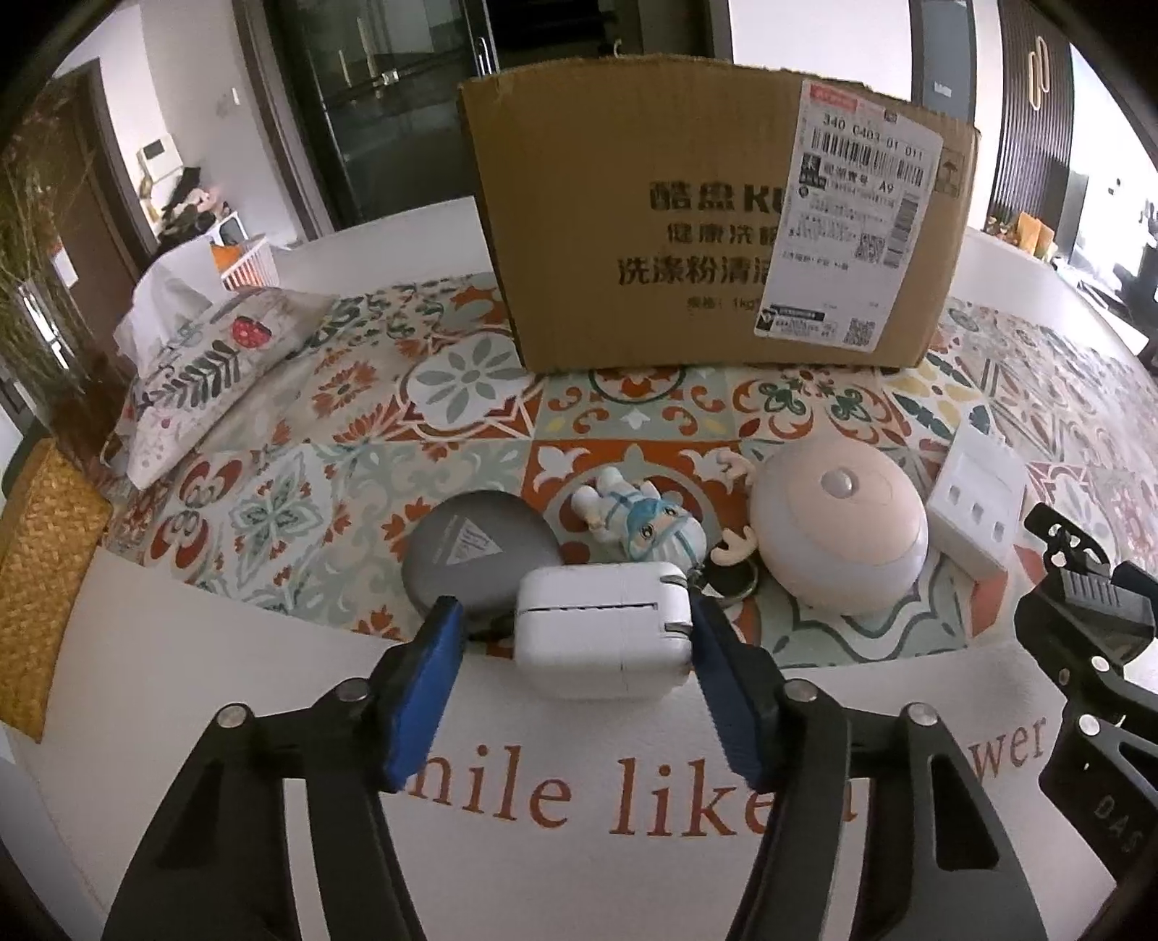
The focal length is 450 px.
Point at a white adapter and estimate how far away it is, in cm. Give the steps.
Pixel: (597, 632)
Endpoints: (514, 634), (690, 628)
Size in the image = √((690 - 514)² + (634 - 628)²) = 176 px
True size ≈ 4.3 cm
Distance from the camera = focal length · true size / size in the image = 450 · 4.3 / 176 = 11.0 cm
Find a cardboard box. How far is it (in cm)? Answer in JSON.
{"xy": [633, 184], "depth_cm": 14.1}
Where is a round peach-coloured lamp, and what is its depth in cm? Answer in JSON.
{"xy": [838, 517], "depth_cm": 12.5}
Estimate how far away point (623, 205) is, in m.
0.148
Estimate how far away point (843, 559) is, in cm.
12.1
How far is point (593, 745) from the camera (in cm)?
12.4
